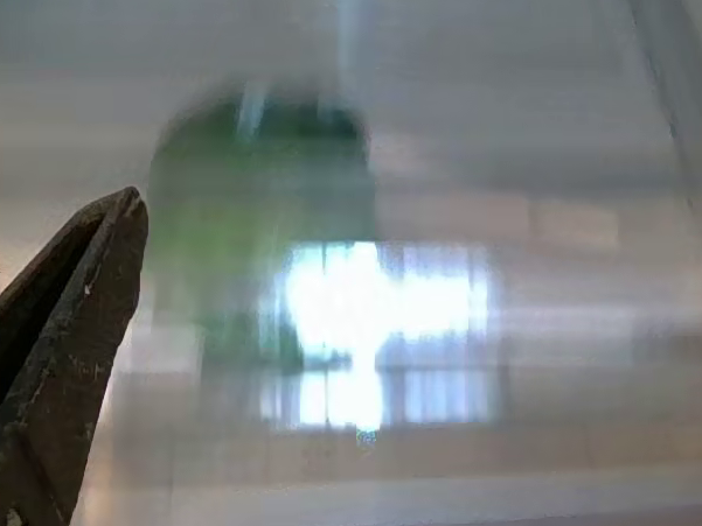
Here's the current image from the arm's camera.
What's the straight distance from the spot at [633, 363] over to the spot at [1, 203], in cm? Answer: It comes to 24.9 centimeters.
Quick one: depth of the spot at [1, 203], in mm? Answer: The camera is 274 millimeters from the spot at [1, 203].
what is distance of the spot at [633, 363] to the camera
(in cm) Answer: About 30.4 centimeters from the camera.
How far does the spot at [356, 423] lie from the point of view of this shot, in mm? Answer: The camera is 293 millimeters from the spot at [356, 423].
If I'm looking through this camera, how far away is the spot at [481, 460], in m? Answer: Depth: 0.291 meters.
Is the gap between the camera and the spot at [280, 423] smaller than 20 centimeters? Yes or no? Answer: No
